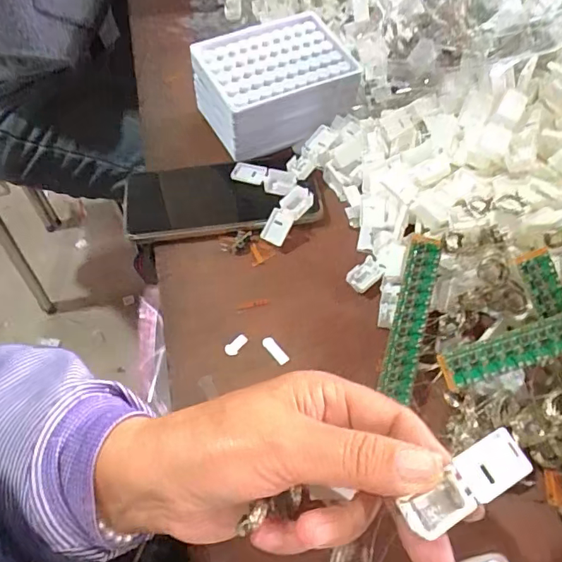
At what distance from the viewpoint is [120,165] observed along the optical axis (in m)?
0.75

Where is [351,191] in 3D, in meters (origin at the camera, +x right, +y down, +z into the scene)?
(0.062, -0.079, 0.428)

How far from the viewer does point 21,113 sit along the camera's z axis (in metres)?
0.71

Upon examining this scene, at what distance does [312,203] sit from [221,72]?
5.76 inches

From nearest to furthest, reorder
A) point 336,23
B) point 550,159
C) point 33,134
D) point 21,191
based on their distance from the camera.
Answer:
point 550,159 → point 336,23 → point 33,134 → point 21,191

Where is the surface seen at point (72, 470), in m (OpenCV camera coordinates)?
(-0.097, 0.088, 0.228)

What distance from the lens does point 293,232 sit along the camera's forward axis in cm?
41.0

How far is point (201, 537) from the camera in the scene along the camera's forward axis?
0.748 feet

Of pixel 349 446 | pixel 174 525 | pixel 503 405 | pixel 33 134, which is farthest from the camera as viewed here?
pixel 33 134

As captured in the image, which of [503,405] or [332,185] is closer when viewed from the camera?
[503,405]

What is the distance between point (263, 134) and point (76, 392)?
0.944 feet

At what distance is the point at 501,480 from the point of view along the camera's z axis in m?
0.20

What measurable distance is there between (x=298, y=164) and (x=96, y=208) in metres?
1.14

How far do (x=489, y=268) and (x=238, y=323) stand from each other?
0.18 m

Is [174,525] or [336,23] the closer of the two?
[174,525]

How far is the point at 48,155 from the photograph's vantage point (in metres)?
0.75

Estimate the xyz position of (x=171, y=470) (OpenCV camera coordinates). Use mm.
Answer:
(-47, 81, 210)

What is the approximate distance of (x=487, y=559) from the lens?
25.6cm

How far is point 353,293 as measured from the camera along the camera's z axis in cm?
38.6

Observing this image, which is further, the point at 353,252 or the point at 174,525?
the point at 353,252

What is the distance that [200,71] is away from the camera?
44.3 cm

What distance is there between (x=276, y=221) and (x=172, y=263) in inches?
3.61

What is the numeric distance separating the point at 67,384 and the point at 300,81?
0.32 metres
